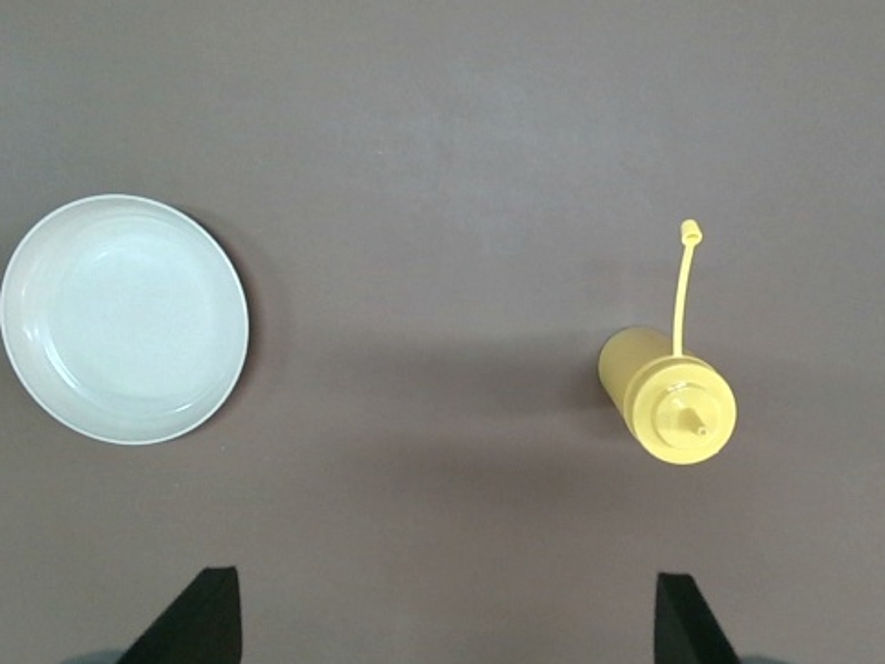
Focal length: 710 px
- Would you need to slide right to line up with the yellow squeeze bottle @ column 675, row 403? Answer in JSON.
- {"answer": true}
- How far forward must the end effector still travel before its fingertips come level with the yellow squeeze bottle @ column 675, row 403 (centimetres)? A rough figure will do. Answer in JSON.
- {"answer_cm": 24}
